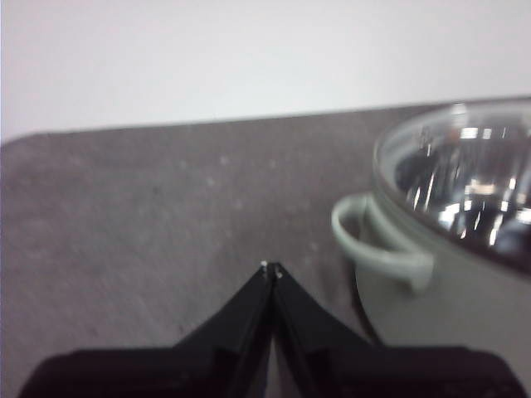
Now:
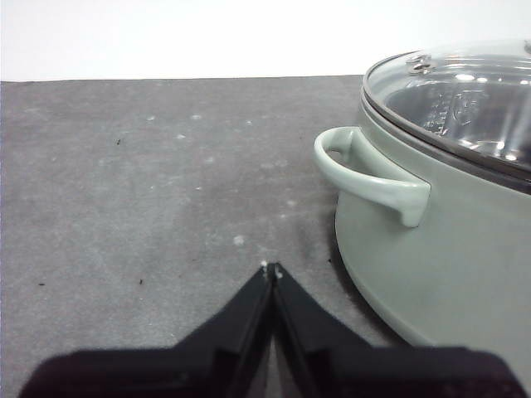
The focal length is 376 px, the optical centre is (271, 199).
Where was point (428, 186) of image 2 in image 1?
[431, 261]
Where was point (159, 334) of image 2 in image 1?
hidden
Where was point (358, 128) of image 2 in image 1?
[371, 196]
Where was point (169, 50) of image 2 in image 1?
[198, 96]
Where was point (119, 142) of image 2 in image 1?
[155, 190]
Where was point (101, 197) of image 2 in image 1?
[142, 246]
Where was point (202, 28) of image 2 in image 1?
[228, 75]
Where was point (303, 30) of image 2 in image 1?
[321, 71]
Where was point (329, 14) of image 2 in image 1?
[346, 55]
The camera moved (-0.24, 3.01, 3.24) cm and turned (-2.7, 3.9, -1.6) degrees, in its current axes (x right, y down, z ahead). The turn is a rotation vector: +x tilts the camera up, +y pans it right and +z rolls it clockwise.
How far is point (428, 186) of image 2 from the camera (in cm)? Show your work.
Match in image 1: (431, 261)
Lens distortion: small
Corrected for the turn = (431, 261) rotated by (2.7, -3.9, 1.6) degrees = (399, 246)
Disparity in y = 246 − 186 = 60 px
Pixels from centre = 246 − 199 = 47 px
Depth = (focal length × move down − pixels from centre × move ahead) / disparity = (376 × 3.01 − 47 × 3.24) / 60 = (1131.76 − 152.28) / 60 = 979.48 / 60 = 16.3 cm
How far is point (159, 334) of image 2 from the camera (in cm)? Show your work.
Match in image 1: hidden, so can't triangulate
Depth ≈ 24.7 cm
